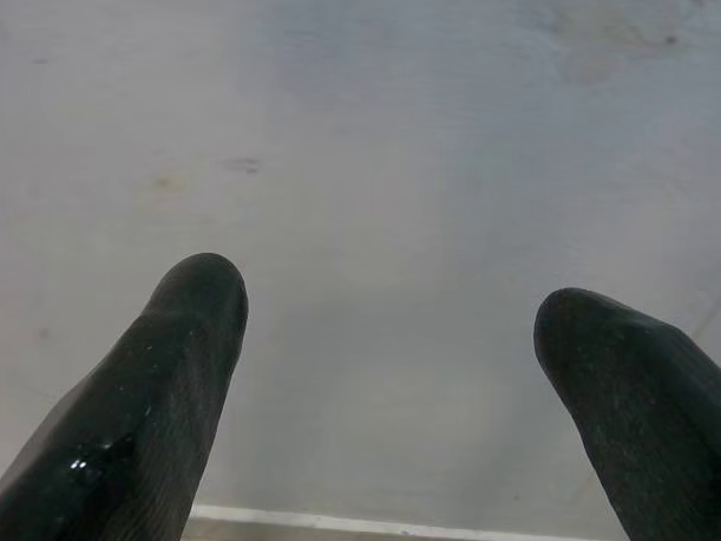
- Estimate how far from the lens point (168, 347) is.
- 6.8 centimeters
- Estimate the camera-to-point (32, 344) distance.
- 54.5 centimeters
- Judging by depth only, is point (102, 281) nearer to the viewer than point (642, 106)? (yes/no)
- no
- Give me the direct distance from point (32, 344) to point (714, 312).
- 72.4 centimeters
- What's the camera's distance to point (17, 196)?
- 42.5 centimeters
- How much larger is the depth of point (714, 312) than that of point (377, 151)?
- 8.3 centimeters
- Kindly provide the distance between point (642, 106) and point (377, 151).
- 19.8 centimeters
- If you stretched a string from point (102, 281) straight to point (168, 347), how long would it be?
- 47.4 centimeters
